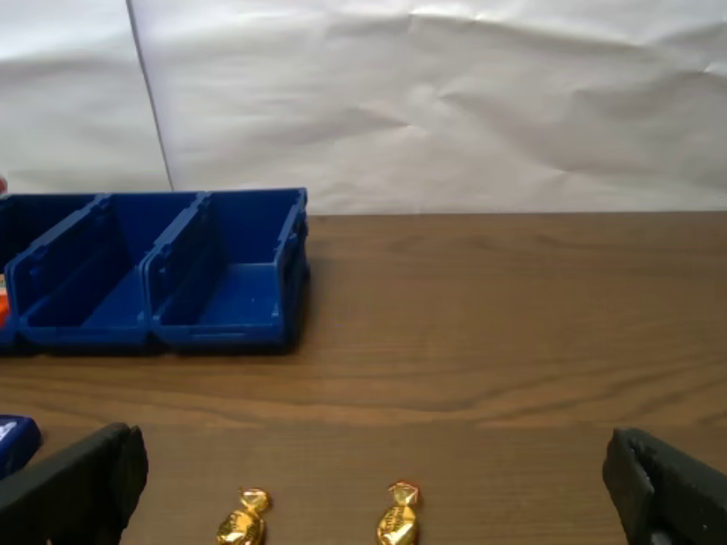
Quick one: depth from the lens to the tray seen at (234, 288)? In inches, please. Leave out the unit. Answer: 18.8
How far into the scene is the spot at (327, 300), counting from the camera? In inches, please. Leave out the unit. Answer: 18.1
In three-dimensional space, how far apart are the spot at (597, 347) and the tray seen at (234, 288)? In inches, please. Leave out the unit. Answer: 12.8
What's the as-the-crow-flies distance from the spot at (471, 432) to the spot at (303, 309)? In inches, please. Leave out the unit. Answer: 7.6
